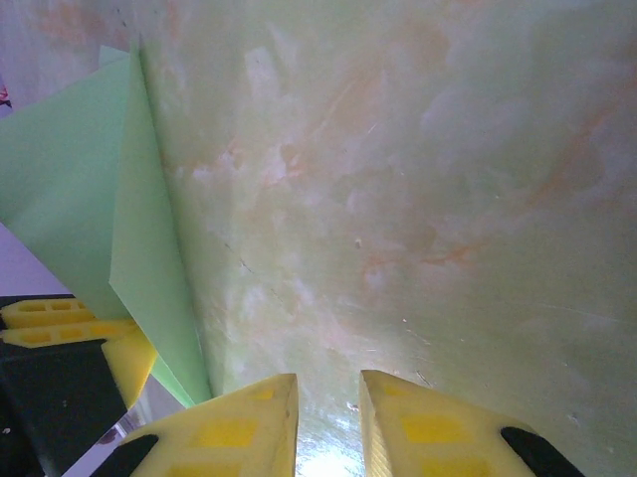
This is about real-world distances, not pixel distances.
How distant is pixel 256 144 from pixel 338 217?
39 mm

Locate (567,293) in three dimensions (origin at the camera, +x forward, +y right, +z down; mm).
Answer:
(65, 42, 9)

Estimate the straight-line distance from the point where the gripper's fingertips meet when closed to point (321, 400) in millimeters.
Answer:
46

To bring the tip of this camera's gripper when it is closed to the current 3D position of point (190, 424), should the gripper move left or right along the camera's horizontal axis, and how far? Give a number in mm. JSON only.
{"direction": "left", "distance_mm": 25}

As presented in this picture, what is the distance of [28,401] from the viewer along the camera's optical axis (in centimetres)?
14.0

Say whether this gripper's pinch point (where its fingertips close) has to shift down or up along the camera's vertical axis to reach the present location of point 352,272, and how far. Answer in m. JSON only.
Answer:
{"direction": "up", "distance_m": 0.027}

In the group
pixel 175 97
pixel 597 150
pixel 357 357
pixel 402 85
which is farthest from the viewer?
pixel 175 97

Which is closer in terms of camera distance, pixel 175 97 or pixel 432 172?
pixel 432 172

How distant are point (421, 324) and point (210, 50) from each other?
107 mm

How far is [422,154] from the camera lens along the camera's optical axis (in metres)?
0.078

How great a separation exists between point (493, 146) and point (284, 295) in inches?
3.39

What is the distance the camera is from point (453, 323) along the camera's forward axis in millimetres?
84

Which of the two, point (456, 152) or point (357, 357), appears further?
point (357, 357)

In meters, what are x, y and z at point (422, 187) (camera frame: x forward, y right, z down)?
(0.080, 0.021, -0.011)

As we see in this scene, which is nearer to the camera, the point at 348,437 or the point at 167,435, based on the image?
the point at 167,435

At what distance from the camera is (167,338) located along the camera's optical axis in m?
0.188

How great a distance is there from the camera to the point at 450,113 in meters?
0.072

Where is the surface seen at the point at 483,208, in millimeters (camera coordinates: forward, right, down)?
(72, 30, -6)

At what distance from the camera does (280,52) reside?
0.331 ft

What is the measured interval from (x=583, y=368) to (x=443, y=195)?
0.128 ft

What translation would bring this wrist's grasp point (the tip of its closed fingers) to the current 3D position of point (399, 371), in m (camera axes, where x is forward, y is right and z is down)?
(0.008, 0.019, -0.002)

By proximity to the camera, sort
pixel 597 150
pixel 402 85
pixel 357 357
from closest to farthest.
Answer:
pixel 597 150
pixel 402 85
pixel 357 357

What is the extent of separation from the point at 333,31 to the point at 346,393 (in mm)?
101

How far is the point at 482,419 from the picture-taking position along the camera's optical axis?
0.217ft

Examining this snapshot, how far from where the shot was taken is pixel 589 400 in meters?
0.067

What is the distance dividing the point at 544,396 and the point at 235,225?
109 millimetres

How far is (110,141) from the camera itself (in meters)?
0.177
